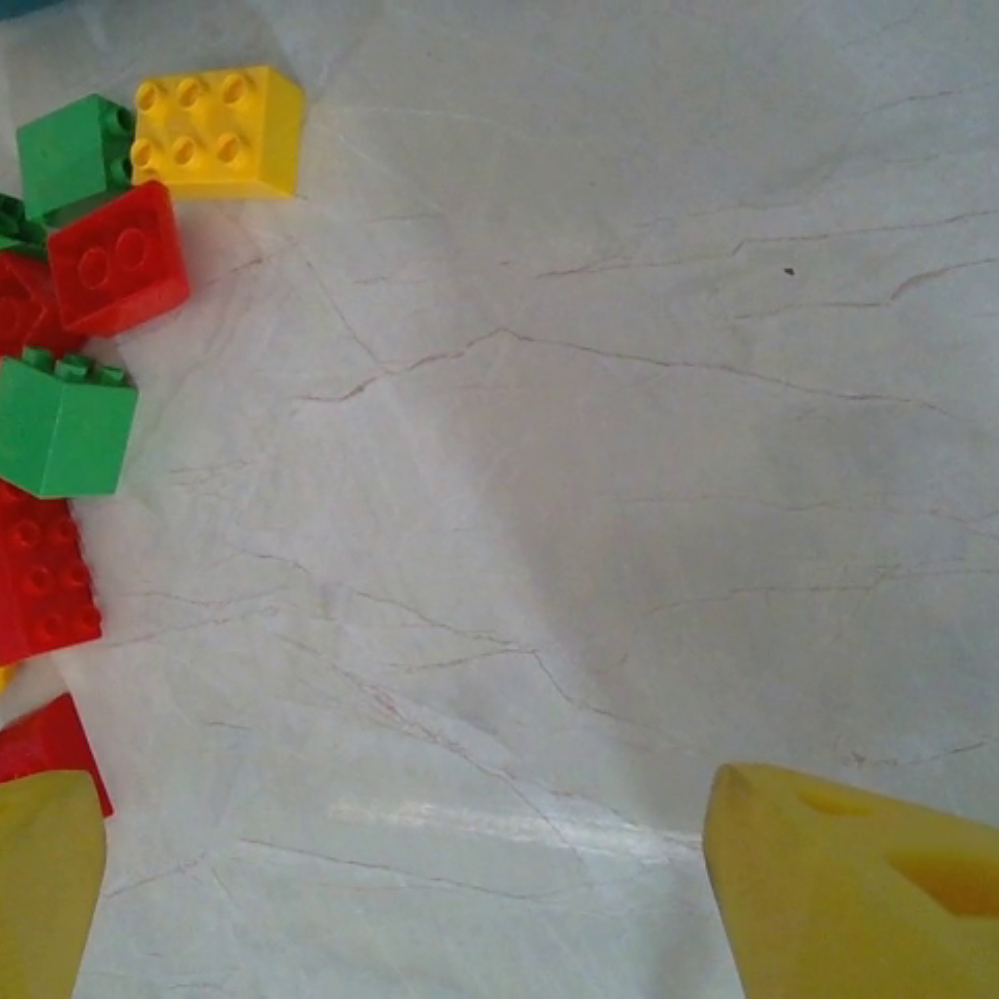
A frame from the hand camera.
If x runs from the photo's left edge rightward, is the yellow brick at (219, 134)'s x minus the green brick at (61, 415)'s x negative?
no
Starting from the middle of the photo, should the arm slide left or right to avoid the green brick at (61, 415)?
right
